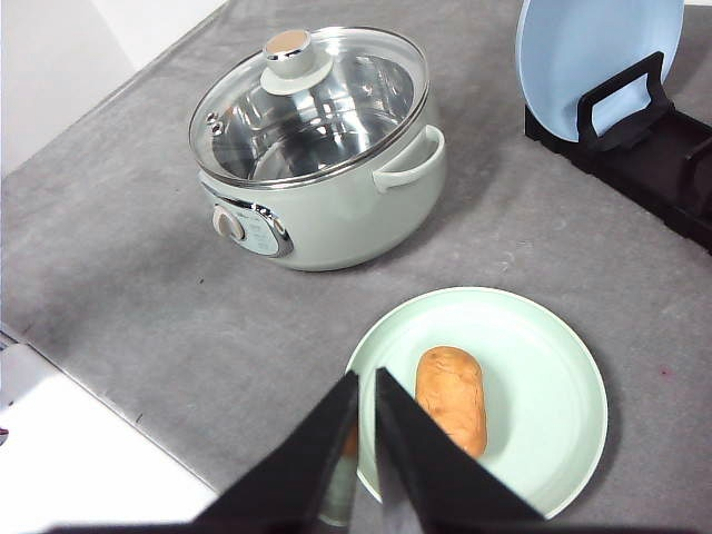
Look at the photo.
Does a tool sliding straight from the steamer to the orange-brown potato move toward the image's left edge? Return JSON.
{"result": "no"}
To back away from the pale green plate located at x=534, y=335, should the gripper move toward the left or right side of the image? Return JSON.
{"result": "left"}
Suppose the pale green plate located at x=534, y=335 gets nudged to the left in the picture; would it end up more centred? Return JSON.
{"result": "yes"}
